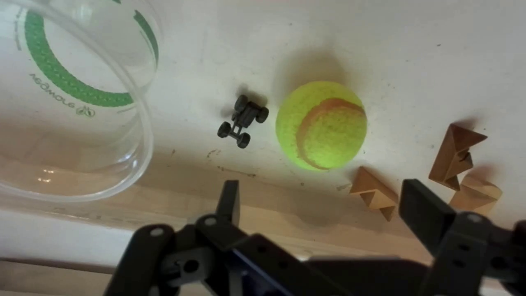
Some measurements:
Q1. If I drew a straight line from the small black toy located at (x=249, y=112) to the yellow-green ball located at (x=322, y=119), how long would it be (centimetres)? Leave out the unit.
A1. 6.4

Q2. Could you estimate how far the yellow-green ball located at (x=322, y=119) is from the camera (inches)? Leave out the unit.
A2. 7.2

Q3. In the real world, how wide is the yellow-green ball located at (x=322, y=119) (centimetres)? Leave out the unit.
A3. 5.8

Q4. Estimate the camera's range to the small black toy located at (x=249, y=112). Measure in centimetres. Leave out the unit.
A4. 22.7

